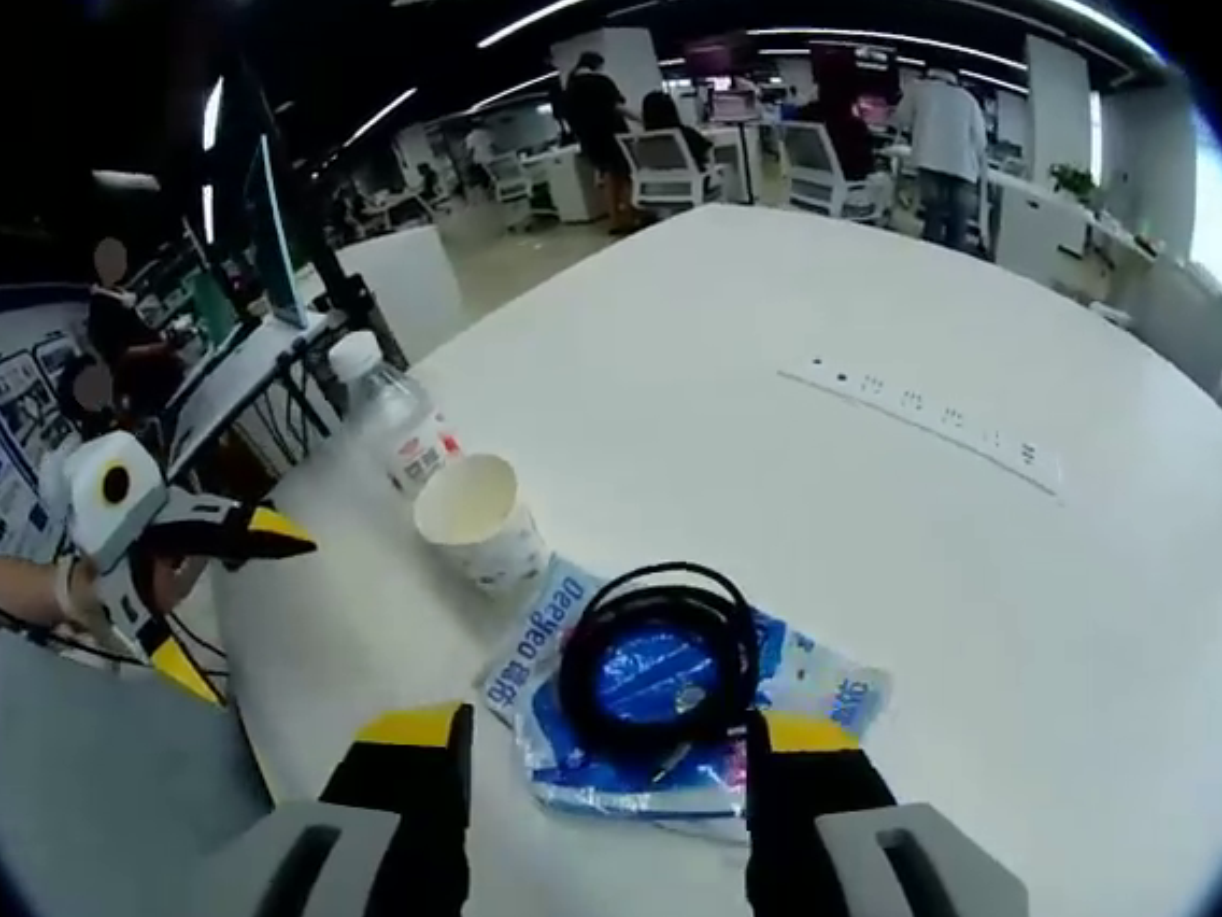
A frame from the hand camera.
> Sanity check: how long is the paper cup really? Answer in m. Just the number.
0.09
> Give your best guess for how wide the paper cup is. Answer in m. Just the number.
0.05
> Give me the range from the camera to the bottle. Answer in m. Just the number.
0.25
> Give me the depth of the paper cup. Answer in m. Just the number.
0.28
